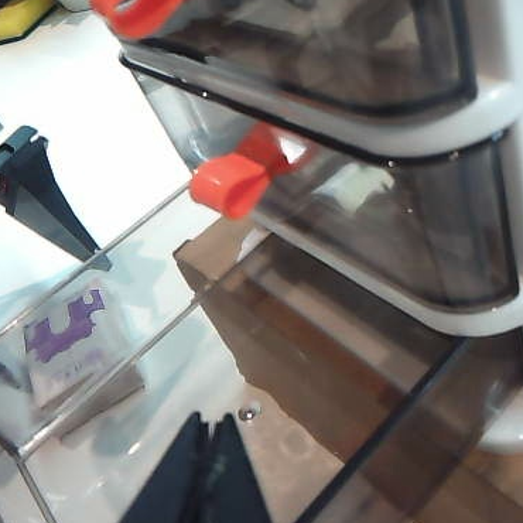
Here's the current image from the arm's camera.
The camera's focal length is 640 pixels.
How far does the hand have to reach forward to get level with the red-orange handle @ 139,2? The red-orange handle @ 139,2 is 6.5 cm ahead.
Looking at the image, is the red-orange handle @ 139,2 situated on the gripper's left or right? From what I can see, left.
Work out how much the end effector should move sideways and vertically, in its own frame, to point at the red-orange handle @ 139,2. It's 1.9 cm to the left and 4.7 cm up.
